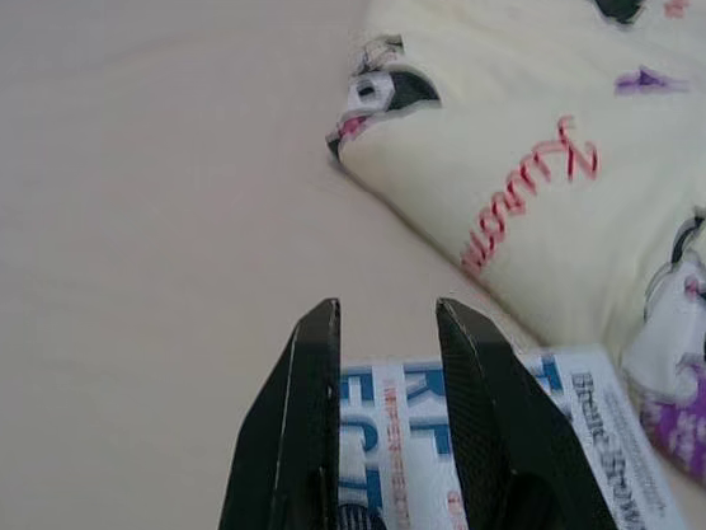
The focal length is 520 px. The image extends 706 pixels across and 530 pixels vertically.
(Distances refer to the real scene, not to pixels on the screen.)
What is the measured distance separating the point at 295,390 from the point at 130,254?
398 millimetres

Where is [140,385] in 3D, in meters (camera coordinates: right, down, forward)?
(-0.149, 0.084, 0.365)

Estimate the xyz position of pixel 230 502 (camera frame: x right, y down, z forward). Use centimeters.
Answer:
(-1.5, 2.9, 6.5)

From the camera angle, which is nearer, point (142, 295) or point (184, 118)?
point (142, 295)

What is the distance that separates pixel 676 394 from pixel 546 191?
0.15m

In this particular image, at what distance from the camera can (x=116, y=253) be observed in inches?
17.11

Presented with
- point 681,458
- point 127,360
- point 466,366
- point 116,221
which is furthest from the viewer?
point 116,221

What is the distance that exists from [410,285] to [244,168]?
0.668 ft

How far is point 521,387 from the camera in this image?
8.0cm

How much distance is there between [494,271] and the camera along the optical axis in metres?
0.39

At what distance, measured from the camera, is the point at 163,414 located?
1.155ft

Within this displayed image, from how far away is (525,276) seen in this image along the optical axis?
14.62 inches

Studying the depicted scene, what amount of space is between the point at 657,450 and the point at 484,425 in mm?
326

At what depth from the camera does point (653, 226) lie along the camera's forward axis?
13.34 inches

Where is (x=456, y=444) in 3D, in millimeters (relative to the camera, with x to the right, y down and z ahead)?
(18, 31, 92)

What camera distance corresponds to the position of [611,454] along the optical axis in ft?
1.02

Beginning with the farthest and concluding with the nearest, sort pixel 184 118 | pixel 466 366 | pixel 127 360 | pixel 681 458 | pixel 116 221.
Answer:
pixel 184 118
pixel 116 221
pixel 127 360
pixel 681 458
pixel 466 366

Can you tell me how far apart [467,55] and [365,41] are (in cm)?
12.0

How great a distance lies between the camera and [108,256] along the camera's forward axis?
0.43 m

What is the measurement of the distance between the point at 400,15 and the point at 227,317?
400 mm

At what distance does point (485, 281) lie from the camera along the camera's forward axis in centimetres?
39.9

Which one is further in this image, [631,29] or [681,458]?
[631,29]

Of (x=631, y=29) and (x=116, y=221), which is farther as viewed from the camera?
(x=631, y=29)
